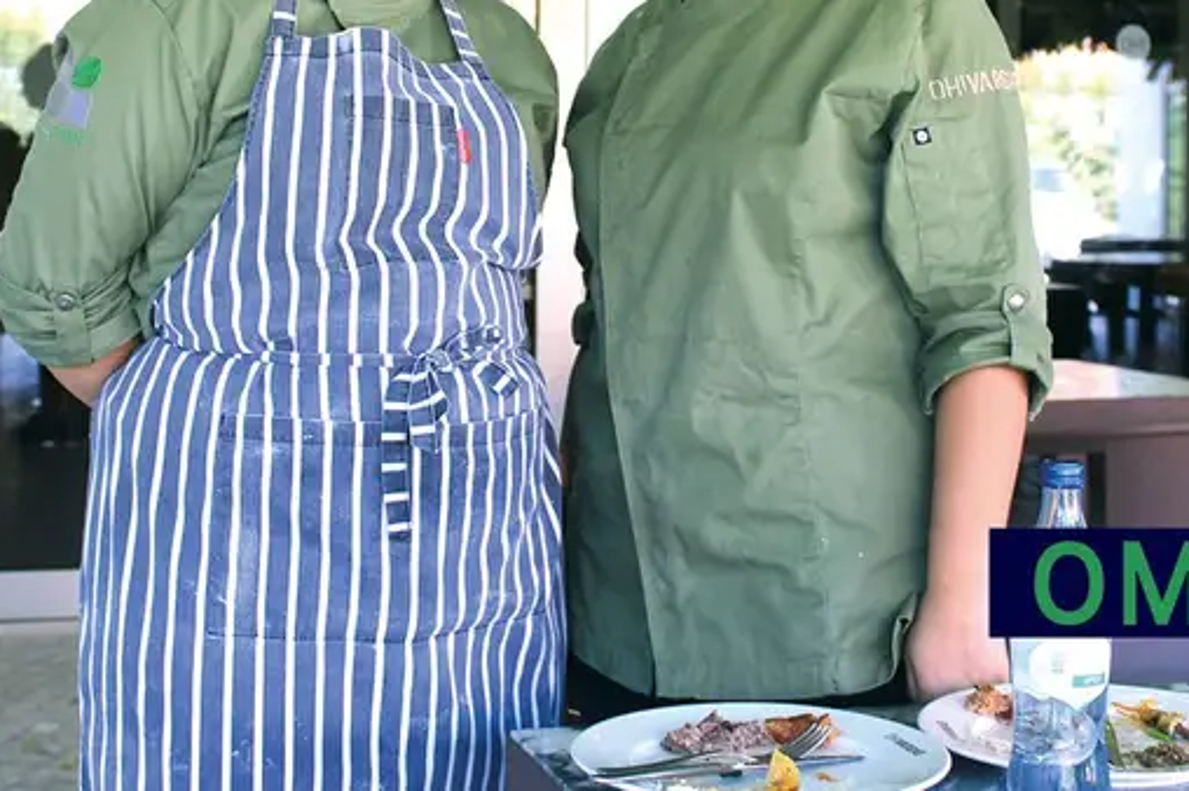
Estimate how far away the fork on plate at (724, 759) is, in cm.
129.3
